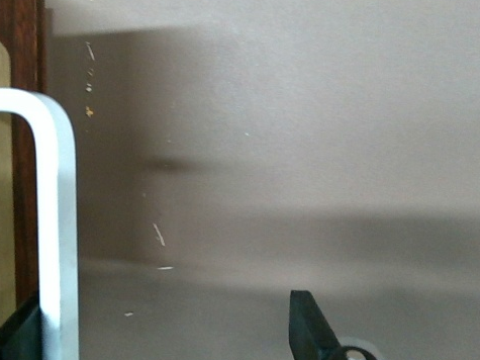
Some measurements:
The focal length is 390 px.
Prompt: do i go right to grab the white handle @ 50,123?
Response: No.

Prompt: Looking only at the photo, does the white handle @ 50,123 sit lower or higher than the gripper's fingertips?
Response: Higher.

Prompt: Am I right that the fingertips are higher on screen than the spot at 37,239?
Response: No.

